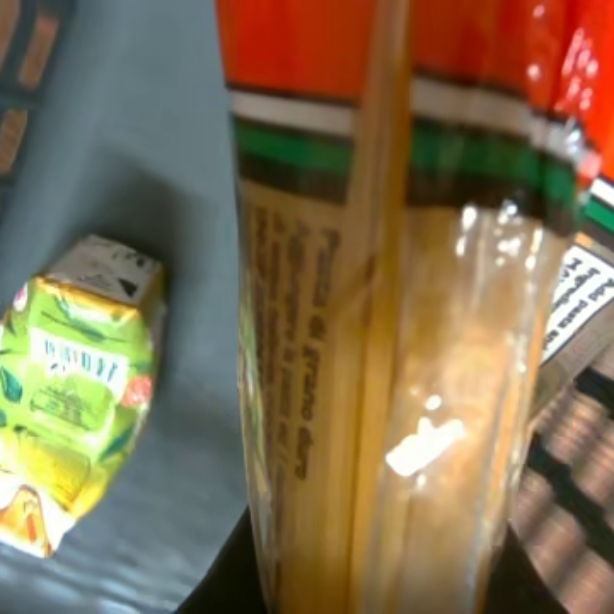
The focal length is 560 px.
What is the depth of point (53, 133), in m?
0.231
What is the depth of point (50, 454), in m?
0.227
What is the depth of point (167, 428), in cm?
28.0
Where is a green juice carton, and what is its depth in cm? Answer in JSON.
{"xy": [65, 393], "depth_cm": 22.0}
